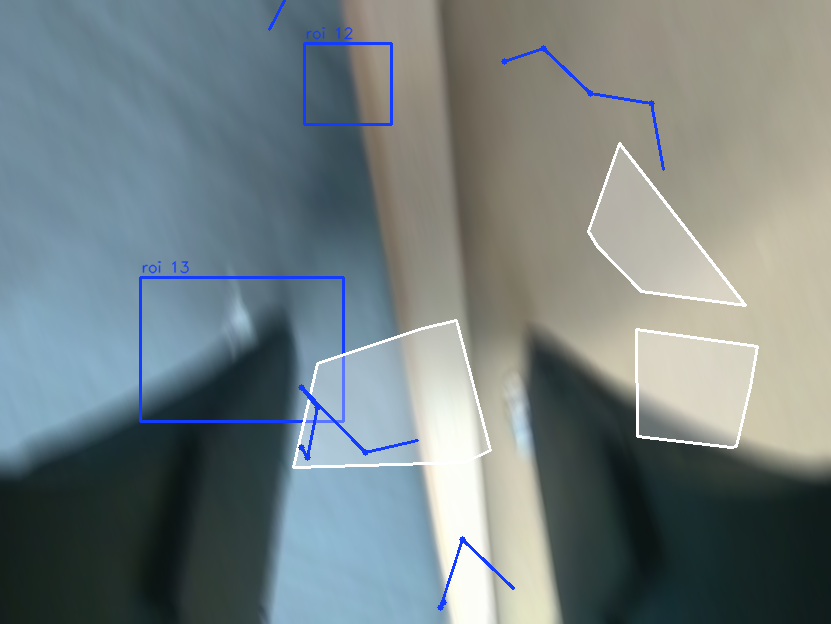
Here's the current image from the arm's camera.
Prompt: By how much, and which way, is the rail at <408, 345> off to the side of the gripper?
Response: 0.1cm to the left

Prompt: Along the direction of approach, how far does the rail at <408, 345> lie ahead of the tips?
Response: 0.6cm

